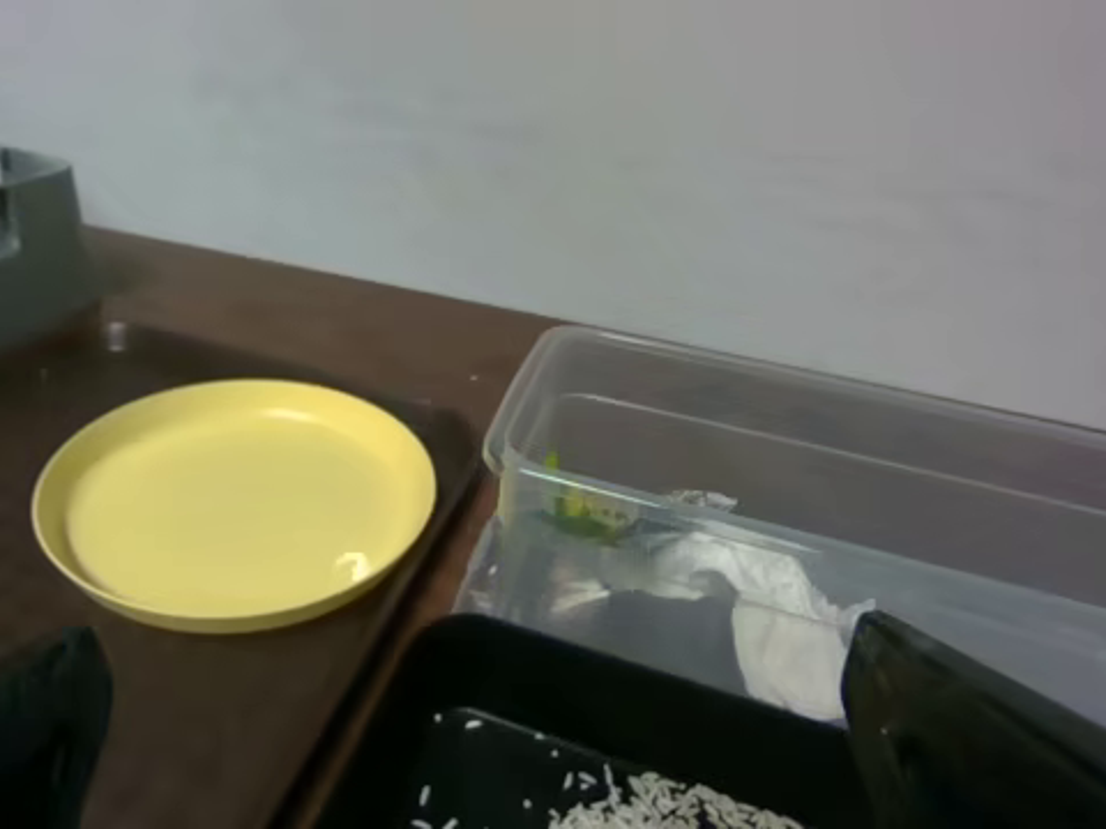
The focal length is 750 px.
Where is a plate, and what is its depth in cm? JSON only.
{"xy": [233, 498], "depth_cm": 37.5}
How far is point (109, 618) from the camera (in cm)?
30.8
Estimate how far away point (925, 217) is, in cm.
50.9
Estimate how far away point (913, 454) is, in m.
0.336
